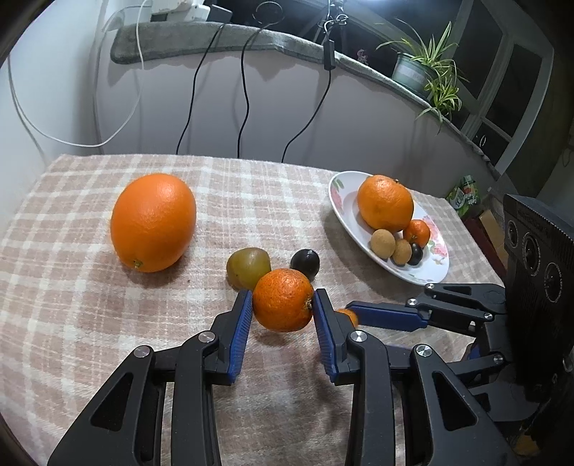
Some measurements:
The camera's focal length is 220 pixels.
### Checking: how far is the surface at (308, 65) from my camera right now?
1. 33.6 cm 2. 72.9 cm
1. 33.6 cm

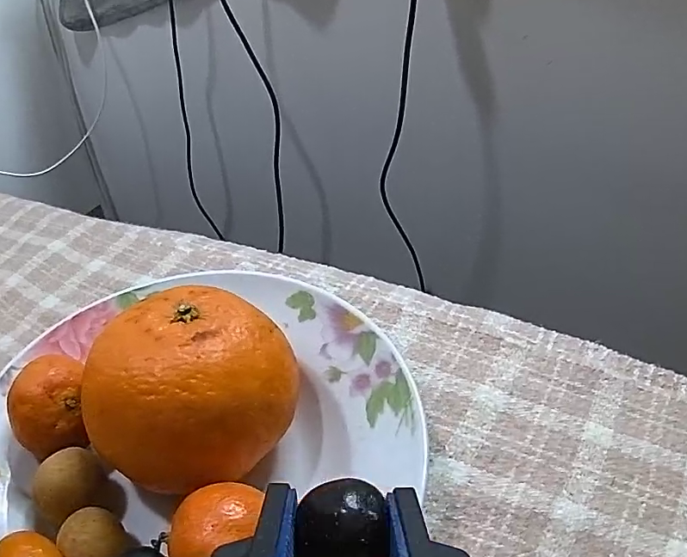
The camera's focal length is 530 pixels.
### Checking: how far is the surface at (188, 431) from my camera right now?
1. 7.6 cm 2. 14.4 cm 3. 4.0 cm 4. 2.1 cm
2. 14.4 cm

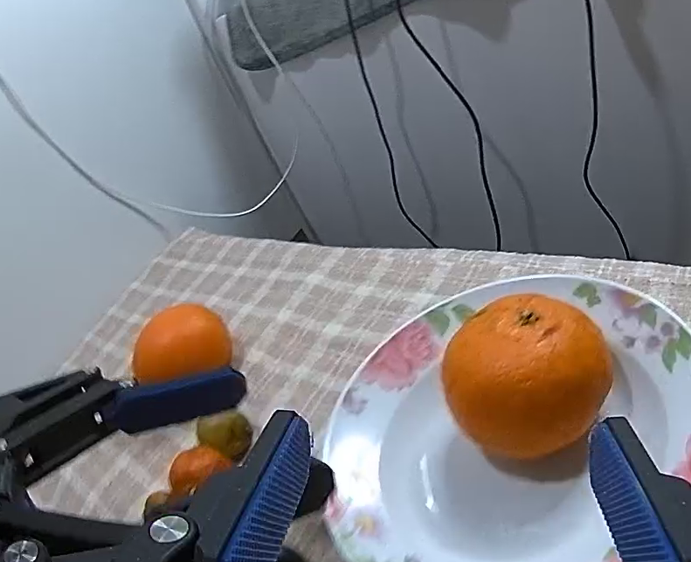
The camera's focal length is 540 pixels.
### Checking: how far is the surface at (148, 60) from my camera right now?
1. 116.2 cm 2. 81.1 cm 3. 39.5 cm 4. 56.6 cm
4. 56.6 cm

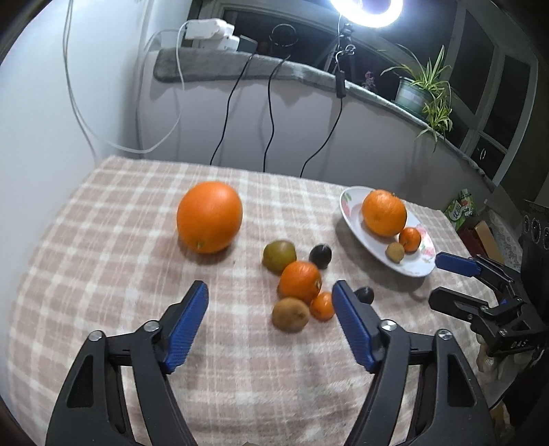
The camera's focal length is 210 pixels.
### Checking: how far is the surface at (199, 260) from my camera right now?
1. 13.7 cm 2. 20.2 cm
2. 20.2 cm

